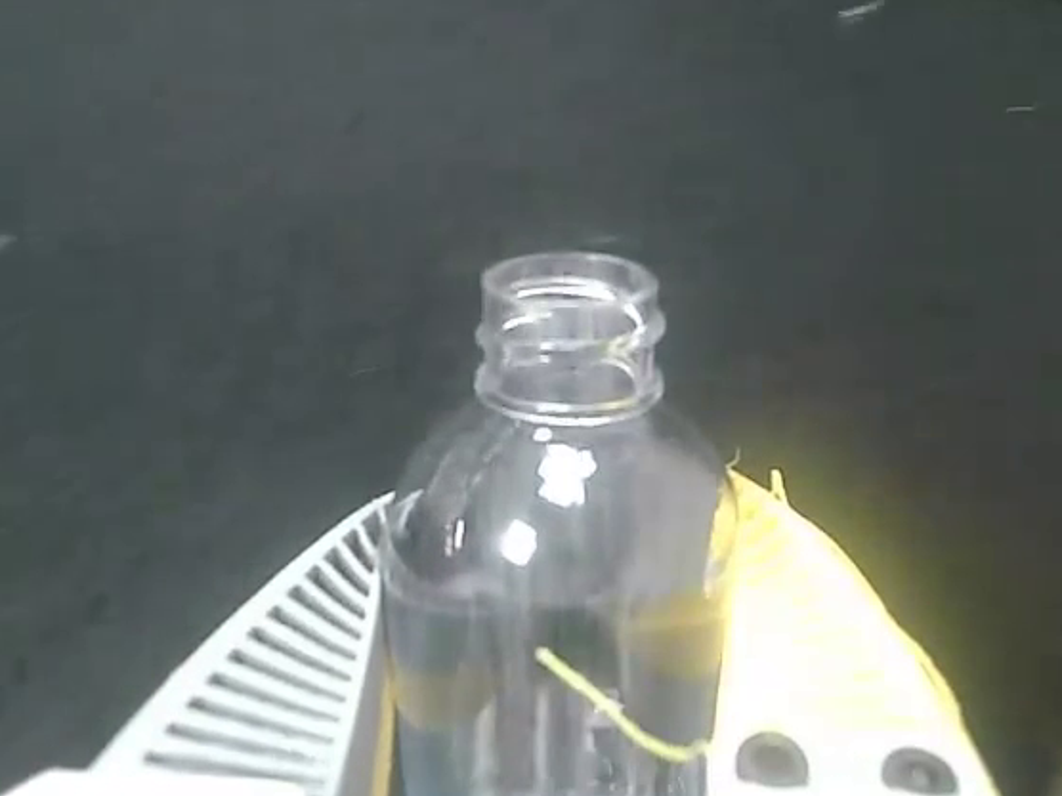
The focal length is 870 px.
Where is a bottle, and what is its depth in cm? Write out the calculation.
Pixel: (554, 560)
Opposite edges: (382, 544), (730, 544)
Size in pixels = 730 - 382 = 348 px
Real size ≈ 4.1 cm
Distance = focal length * real size / size in pixels = 870 * 4.1 / 348 = 10.2 cm
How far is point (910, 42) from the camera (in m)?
0.344
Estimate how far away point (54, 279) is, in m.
0.285
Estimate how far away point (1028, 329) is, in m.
0.290
